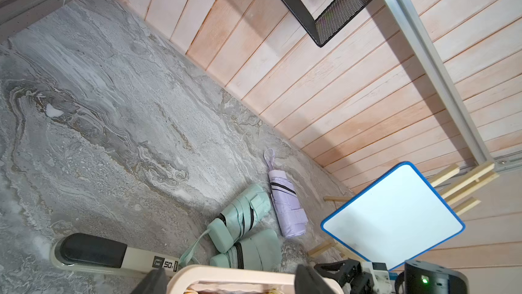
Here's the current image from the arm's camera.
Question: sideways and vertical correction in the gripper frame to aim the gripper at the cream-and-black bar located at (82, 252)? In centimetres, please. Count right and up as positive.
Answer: (-15.8, -9.4)

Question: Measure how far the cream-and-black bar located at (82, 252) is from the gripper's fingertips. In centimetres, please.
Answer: 20.5

